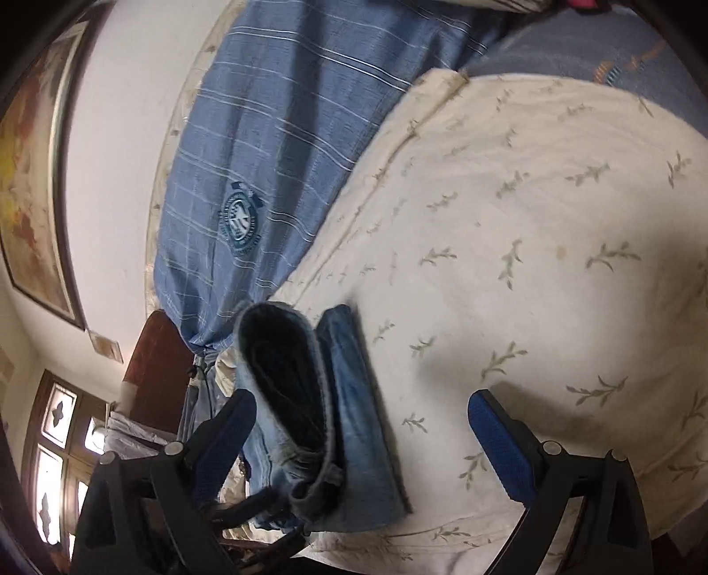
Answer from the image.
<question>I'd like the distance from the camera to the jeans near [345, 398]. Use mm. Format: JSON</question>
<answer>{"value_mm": 190}</answer>
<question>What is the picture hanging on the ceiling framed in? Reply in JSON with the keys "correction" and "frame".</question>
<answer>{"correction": "The picture hangs on the wall, not the ceiling", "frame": "a dark frame"}</answer>
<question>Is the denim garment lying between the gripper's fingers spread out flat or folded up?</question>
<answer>It is folded up.</answer>
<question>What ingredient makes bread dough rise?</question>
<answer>Yeast</answer>
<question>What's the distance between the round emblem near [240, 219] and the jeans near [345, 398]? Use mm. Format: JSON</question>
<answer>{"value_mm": 470}</answer>
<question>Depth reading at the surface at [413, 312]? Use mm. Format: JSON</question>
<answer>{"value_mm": 179}</answer>
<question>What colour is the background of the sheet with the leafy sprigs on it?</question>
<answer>The sheet's background is cream.</answer>
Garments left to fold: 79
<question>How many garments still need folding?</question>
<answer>79 garments</answer>
